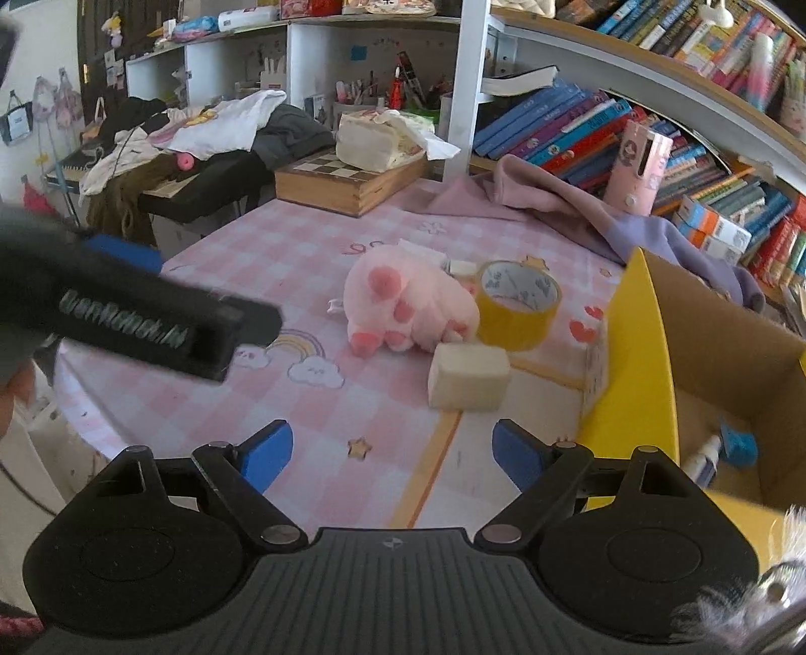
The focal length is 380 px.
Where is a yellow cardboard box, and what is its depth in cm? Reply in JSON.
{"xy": [678, 360], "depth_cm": 27.8}
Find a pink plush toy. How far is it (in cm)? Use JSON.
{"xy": [401, 301], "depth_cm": 26.6}
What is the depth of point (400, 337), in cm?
28.6
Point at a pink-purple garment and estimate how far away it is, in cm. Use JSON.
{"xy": [519, 192], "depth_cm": 47.6}
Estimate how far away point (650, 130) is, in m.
0.39
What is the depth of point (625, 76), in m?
0.50
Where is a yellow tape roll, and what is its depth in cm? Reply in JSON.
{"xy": [519, 299], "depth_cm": 36.7}
